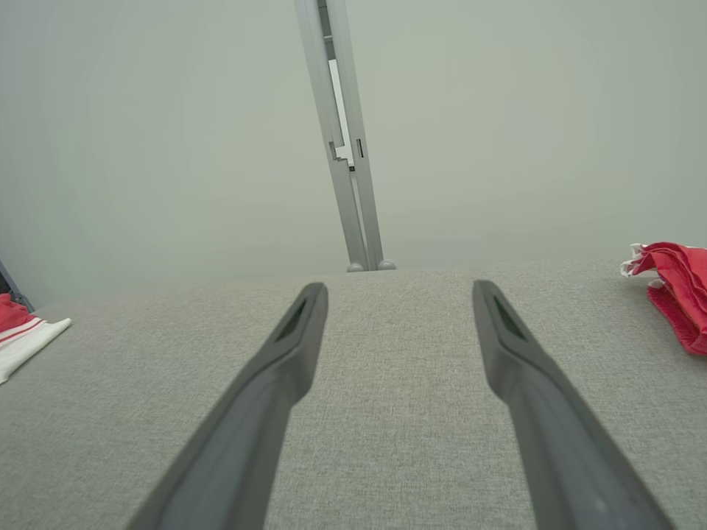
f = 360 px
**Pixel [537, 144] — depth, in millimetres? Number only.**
636

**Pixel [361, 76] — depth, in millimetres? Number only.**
650

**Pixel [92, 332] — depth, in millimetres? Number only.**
463

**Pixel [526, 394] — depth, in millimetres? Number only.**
71

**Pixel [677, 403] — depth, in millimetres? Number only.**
221

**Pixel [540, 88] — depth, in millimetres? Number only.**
596

